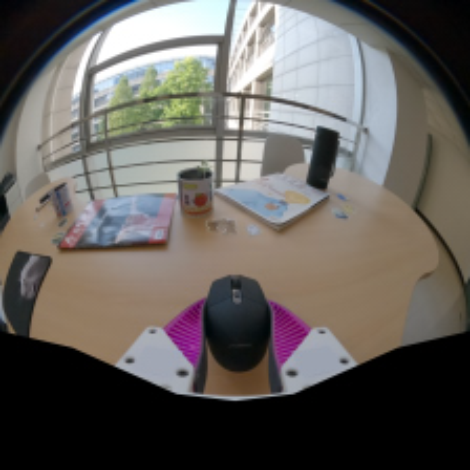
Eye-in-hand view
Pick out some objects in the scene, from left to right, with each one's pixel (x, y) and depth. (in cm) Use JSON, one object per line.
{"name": "red magazine", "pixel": [139, 219], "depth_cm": 34.7}
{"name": "green potted plant", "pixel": [196, 194], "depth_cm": 34.0}
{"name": "small sticker", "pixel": [225, 225], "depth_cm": 35.7}
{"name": "small sticker", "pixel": [252, 229], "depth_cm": 35.1}
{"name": "white chair", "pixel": [280, 152], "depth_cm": 120.3}
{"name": "black cylindrical speaker", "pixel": [324, 156], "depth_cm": 50.0}
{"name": "small sticker", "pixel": [338, 212], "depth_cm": 44.3}
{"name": "small sticker", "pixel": [347, 208], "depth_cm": 47.2}

